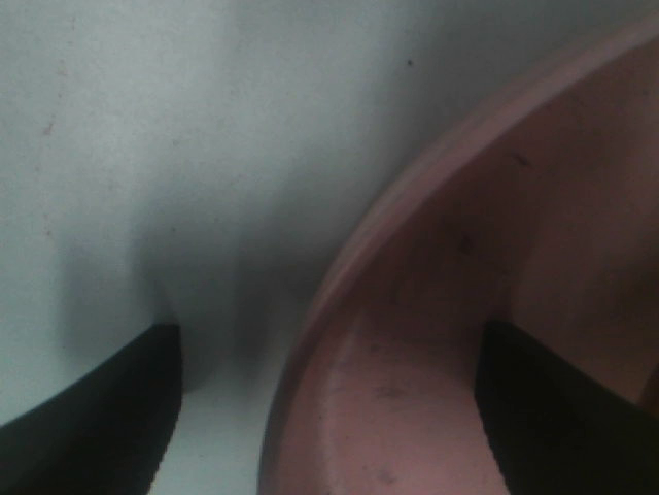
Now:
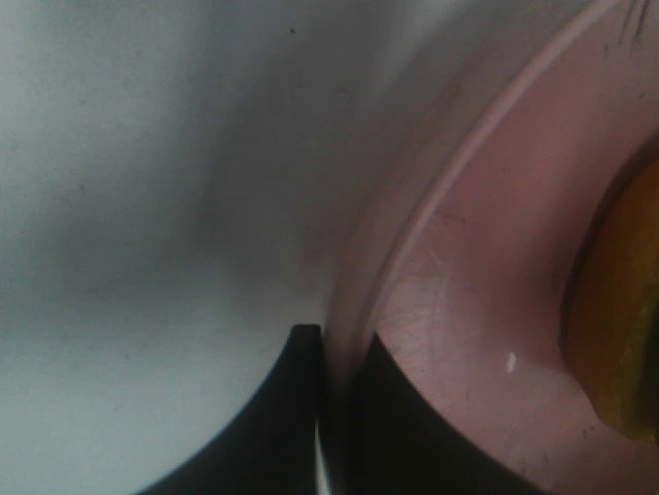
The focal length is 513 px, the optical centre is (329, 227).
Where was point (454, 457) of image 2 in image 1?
on the gripper
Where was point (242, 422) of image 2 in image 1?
on the gripper
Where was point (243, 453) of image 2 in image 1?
on the gripper
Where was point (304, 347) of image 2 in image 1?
on the gripper
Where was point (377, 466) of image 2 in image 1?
on the gripper
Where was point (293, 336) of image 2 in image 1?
on the gripper
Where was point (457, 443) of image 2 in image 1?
on the gripper
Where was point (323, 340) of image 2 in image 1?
on the gripper
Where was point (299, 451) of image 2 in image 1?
on the gripper
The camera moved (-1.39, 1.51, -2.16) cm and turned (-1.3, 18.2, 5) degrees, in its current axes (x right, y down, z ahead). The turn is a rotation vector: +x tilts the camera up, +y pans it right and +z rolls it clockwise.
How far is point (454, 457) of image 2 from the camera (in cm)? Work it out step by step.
Same point in image 1: it moves with the camera, so can't triangulate
Estimated depth ≈ 6.7 cm
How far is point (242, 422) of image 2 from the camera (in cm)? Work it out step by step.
Same point in image 1: it moves with the camera, so can't triangulate
Estimated depth ≈ 7.7 cm
